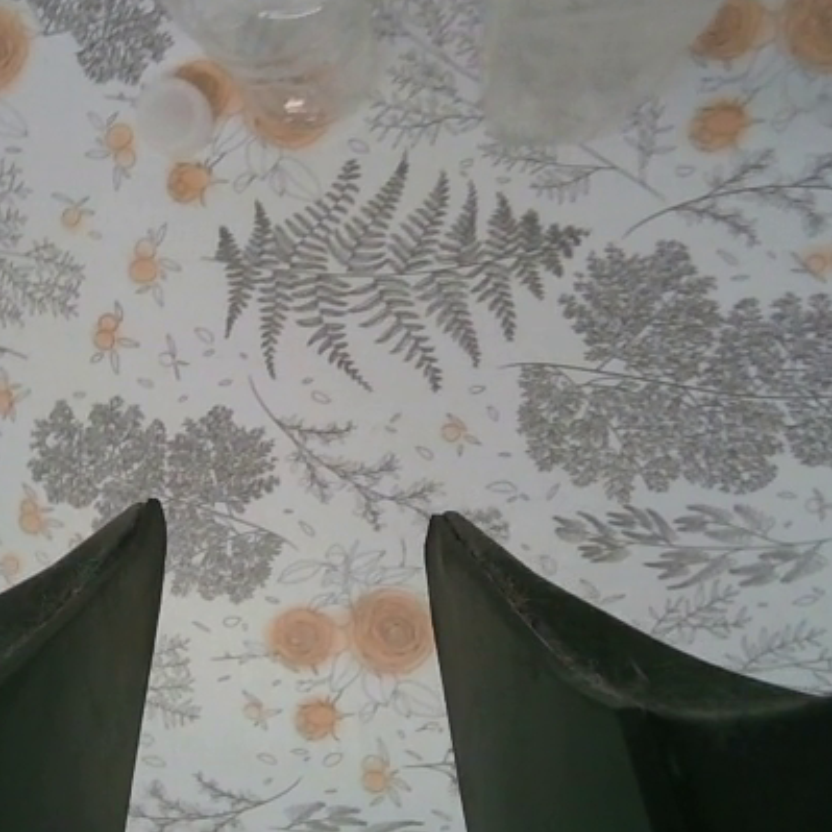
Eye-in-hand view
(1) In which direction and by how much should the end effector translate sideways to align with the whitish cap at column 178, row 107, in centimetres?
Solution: 5.4 cm left
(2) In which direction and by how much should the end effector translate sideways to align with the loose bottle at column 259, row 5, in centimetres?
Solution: 1.2 cm left
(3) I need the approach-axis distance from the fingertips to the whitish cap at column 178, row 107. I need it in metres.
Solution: about 0.255 m
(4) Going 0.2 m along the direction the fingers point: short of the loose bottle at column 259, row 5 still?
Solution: no
